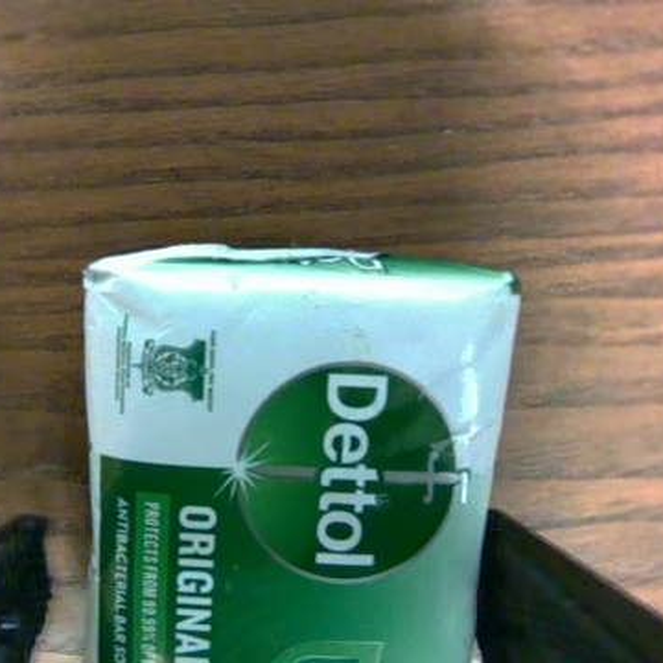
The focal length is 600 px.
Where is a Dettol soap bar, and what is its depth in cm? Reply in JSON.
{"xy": [308, 459], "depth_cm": 7.2}
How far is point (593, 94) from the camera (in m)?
0.096
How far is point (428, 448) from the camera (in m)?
0.072
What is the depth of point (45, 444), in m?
0.101
